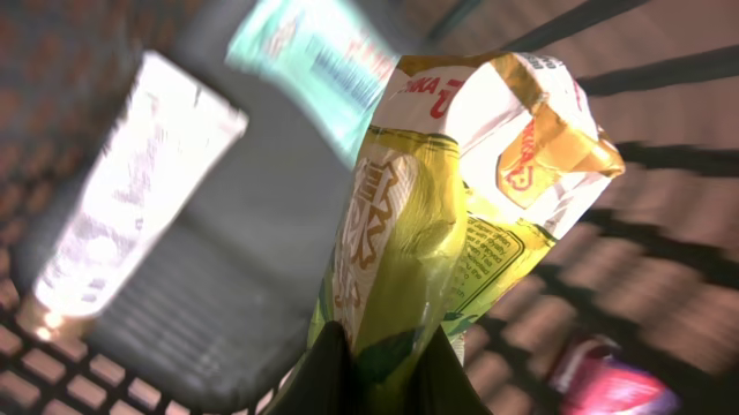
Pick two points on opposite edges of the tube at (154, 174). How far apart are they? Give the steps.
True size ~ 21.1 cm
Endpoints: (75, 335), (199, 83)
Size in the image = sqrt((199 - 75)**2 + (335 - 83)**2) = 281 px
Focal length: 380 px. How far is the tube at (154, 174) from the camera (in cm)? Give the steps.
Depth = focal length * true size / size in the image = 380 * 21.1 / 281 = 28.5 cm
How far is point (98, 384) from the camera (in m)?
0.288
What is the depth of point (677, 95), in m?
0.136
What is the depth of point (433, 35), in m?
0.251
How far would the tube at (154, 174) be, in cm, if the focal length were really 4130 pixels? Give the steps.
Depth = focal length * true size / size in the image = 4130 * 21.1 / 281 = 310.1 cm
